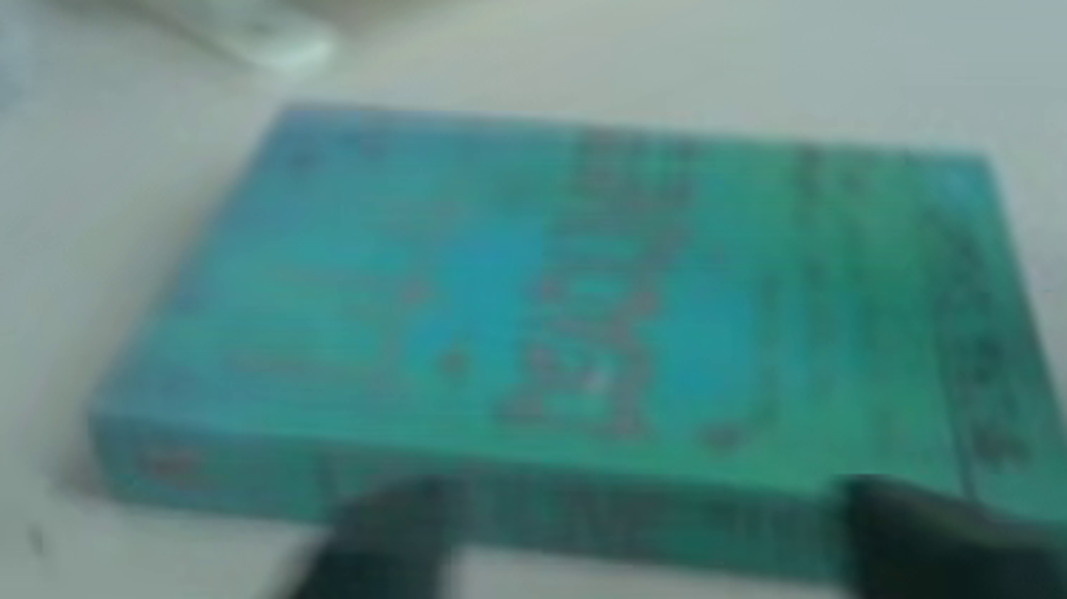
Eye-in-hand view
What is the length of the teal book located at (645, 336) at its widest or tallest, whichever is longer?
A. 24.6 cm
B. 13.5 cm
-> A
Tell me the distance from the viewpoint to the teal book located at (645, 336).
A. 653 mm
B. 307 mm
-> B
